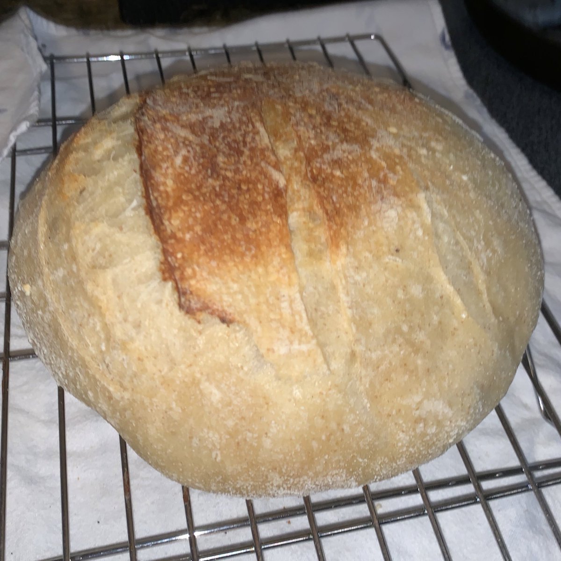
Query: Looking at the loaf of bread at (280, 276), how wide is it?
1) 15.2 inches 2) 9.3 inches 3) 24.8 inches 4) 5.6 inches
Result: 2) 9.3 inches
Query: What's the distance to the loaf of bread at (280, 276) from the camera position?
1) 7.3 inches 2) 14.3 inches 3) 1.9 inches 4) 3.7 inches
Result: 2) 14.3 inches
